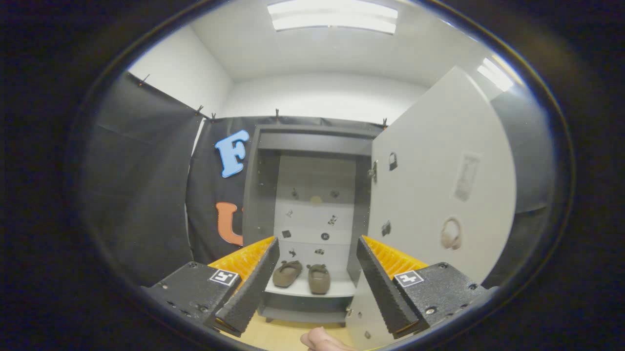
Q: Pixel (335, 289) is how far from the low shelf at pixel (337, 288) in centimeters?
A: About 1.1 centimetres
Q: Is the low shelf at pixel (337, 288) out past 20 centimetres from the camera? Return a boolean.
A: True
Q: Is the shoe cabinet at pixel (312, 141) less than 70 centimetres away from where the picture was taken? Return a boolean.
A: True
Q: Depth of pixel (187, 159) from the viewer in centimeters?
A: About 83.2 centimetres
